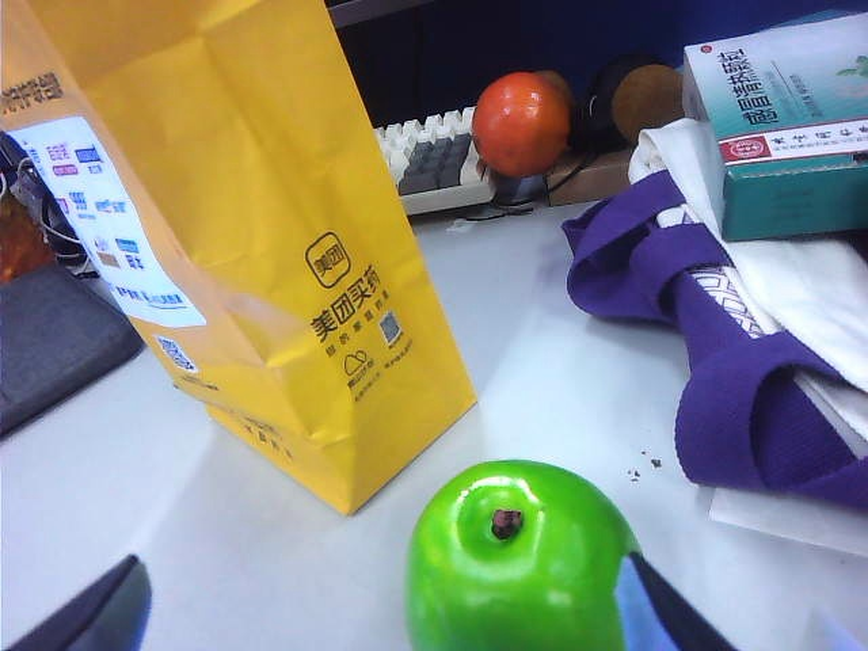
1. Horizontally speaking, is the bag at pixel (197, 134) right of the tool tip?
No
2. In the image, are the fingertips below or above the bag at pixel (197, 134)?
Below
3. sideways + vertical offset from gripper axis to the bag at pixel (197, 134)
7.5 cm to the left and 2.8 cm up
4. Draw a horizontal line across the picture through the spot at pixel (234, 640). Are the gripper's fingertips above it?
Yes
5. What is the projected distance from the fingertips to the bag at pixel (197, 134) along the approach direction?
About 14.4 cm
